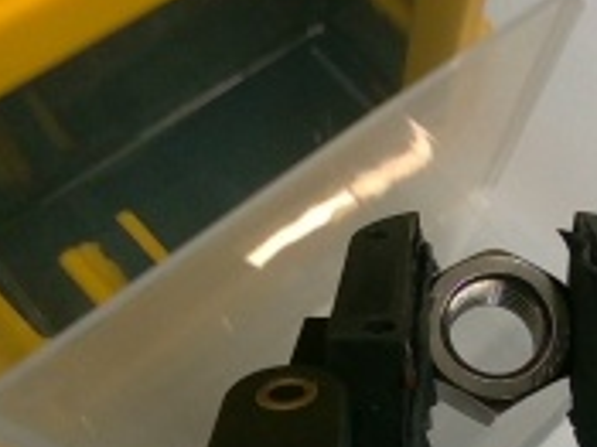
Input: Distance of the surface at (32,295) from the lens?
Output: 185 millimeters
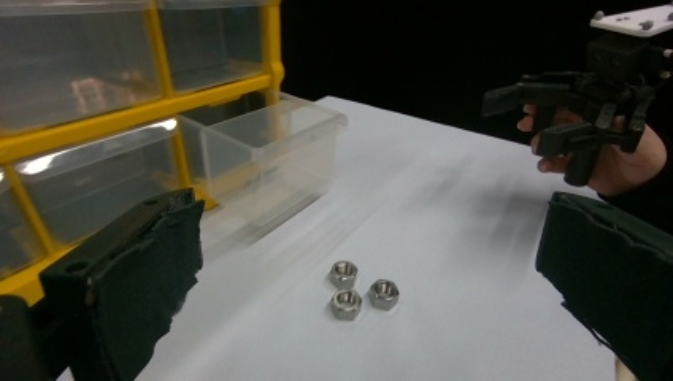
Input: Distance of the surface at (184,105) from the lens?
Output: 311 millimeters
